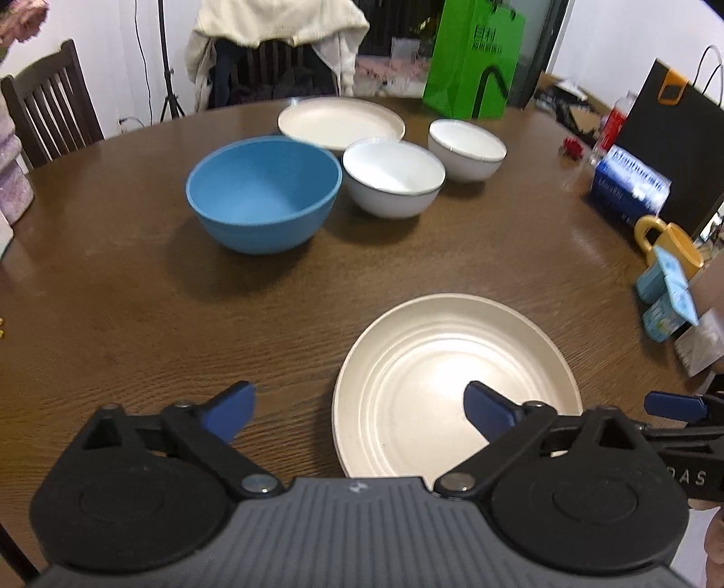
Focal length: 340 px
**Which of these two is further from the camera: the white bowl near [393, 177], the brown wooden table near [135, 316]?**
The white bowl

**Which of these two is further from the camera: the cream garment near [281, 27], the spot at pixel [289, 150]?**
The cream garment near [281, 27]

**Which of these two is further from the camera: the blue bowl near [265, 192], the green bag near [470, 59]?**
The green bag

**Which of these two is further from the camera: the spot at pixel [88, 287], the spot at pixel [129, 234]?**
The spot at pixel [129, 234]

**Which of these two is further from the camera: the spot at pixel [206, 73], the spot at pixel [231, 350]?**
The spot at pixel [206, 73]

**How distant is the cream garment near [281, 27] from the brown wooden table near [135, 316]? Use inches. No need to be exact. Spell it out.**
Forty-eight inches

